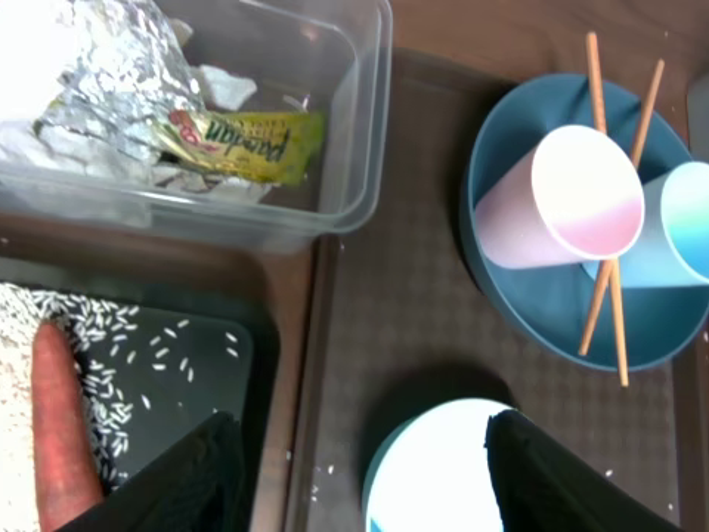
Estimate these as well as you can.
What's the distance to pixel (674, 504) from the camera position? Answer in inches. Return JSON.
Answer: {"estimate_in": 13.3}
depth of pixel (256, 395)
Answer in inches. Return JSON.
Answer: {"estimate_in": 10.6}
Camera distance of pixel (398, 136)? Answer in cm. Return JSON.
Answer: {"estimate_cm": 33.7}
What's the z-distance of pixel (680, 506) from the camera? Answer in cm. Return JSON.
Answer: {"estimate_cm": 33.8}
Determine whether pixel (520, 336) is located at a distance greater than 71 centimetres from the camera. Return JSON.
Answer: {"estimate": false}
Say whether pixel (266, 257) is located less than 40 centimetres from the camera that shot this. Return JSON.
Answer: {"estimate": true}
